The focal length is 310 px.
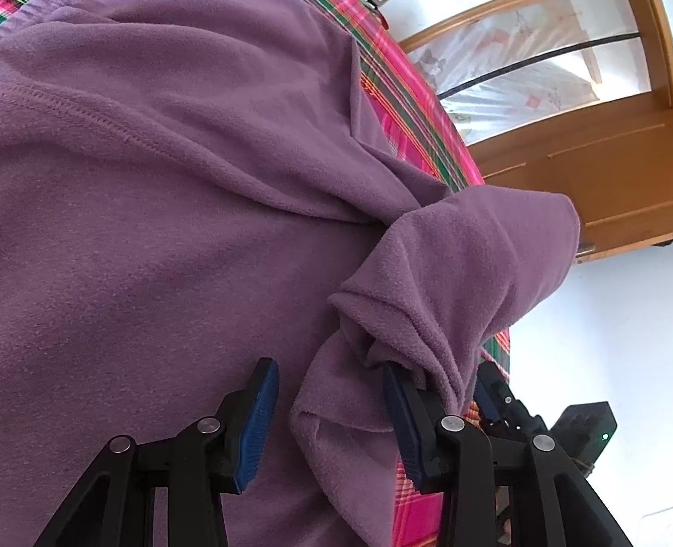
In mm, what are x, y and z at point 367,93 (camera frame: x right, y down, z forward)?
(31, -180, 271)

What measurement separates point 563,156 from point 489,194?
1548 mm

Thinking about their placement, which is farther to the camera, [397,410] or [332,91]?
[332,91]

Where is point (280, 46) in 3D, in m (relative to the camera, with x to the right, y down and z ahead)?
(-0.037, -0.154, 0.166)

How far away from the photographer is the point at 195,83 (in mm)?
115

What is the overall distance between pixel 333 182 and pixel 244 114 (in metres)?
0.058

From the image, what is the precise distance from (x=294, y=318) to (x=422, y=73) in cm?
174.0

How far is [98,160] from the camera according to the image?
0.271 ft

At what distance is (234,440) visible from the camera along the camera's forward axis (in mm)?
70

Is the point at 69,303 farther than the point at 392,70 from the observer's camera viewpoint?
No

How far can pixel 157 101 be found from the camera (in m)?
0.099

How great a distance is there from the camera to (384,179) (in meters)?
0.188

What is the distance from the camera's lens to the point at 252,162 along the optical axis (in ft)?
0.425

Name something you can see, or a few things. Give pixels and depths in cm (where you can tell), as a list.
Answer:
- wooden door [611,166]
- purple fleece garment [134,221]: 9.2 cm
- bunched cloth [469,283]: 12.3 cm

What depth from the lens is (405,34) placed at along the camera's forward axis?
1.022m

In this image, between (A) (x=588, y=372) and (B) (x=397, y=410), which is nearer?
(B) (x=397, y=410)

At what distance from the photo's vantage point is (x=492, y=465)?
0.196 ft

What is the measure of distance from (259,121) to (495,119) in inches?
74.92
